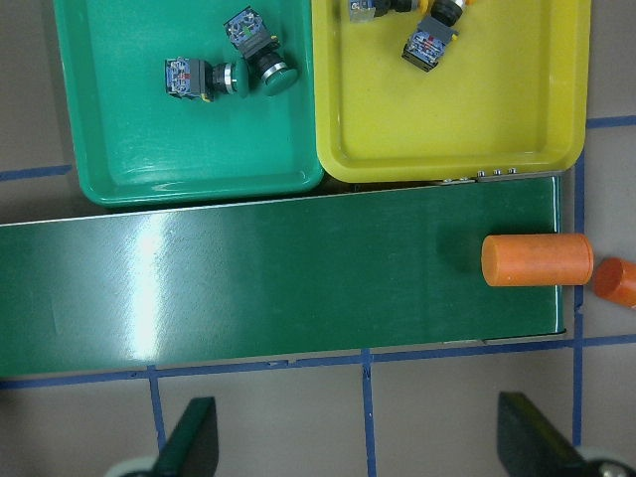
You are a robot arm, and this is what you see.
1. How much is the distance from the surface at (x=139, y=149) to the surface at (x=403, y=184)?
280 mm
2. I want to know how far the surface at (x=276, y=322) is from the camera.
443 mm
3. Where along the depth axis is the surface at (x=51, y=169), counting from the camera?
495 mm
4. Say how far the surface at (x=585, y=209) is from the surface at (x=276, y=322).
347 mm
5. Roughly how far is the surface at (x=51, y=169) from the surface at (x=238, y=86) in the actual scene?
225 mm
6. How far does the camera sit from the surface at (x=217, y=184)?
483 mm
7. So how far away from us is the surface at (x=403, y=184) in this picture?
471 mm
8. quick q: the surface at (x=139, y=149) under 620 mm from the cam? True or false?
true
